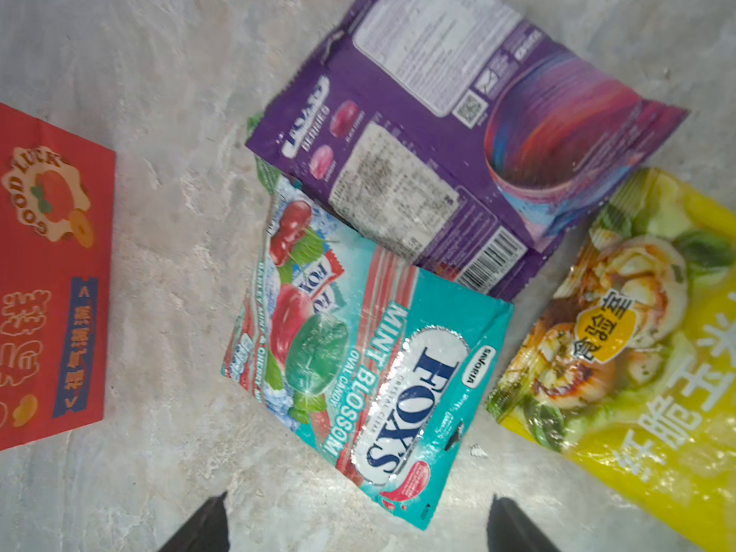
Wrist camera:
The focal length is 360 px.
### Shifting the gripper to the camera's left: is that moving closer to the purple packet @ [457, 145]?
no

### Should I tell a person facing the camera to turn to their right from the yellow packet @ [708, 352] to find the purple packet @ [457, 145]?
yes

